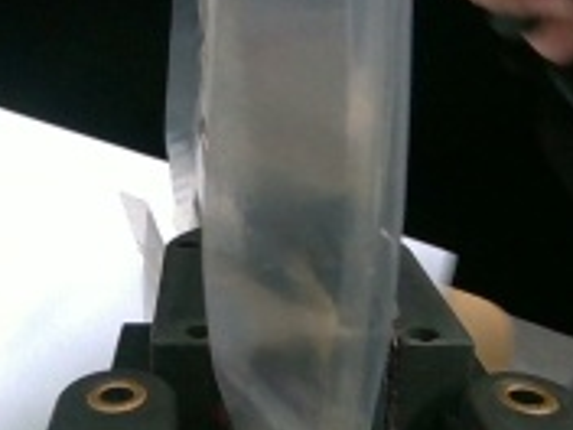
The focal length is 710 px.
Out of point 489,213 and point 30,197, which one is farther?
point 489,213

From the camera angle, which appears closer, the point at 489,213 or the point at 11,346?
the point at 11,346

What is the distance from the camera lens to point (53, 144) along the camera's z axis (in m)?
0.558

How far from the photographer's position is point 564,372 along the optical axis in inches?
52.84

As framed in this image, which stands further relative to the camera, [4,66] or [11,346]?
[4,66]

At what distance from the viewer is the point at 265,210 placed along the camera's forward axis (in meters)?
0.071

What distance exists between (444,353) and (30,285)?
37.0 cm

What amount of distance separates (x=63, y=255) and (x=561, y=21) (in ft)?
0.997

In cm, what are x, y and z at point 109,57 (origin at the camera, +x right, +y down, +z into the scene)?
(-27.1, -23.8, 106.8)

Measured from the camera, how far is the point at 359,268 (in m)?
0.071

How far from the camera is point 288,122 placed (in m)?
0.068

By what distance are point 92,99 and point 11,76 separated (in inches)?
6.62

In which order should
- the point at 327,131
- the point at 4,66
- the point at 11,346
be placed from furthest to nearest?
the point at 4,66 → the point at 11,346 → the point at 327,131

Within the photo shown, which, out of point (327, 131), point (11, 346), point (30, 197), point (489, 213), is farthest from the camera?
point (489, 213)

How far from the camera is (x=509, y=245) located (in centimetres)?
130.1

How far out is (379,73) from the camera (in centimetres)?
6.6

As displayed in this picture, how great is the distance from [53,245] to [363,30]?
1.356ft

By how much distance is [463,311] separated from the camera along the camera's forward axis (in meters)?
0.523

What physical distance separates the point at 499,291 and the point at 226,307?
4.408 feet

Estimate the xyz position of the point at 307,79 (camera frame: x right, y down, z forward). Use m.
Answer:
(0.002, -0.012, 0.067)

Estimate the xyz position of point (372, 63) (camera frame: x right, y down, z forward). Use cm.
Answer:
(0.7, -1.3, 6.5)

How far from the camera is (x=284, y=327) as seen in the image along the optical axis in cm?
7.4
